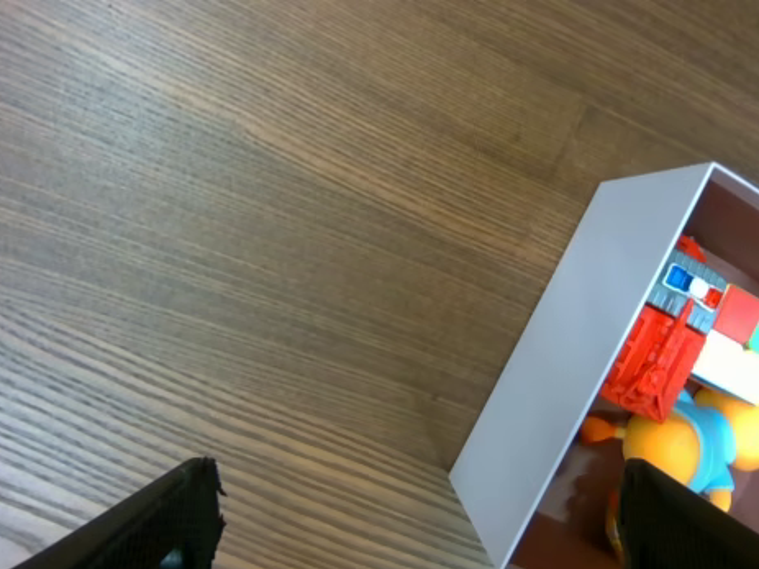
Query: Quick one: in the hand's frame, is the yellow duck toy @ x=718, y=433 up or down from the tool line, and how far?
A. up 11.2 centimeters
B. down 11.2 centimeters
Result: B.
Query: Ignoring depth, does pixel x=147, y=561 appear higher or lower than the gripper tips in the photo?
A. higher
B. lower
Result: B.
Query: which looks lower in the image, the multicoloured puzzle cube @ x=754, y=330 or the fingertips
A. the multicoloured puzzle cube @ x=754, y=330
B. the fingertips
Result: B.
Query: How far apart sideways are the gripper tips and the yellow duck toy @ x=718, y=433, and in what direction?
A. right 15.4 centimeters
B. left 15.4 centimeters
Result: A.
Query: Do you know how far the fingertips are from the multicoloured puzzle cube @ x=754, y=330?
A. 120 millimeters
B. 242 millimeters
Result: B.
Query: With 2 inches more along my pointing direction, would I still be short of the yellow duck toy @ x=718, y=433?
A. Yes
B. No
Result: A.
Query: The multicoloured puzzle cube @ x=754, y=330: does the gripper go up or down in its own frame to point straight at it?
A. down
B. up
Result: A.
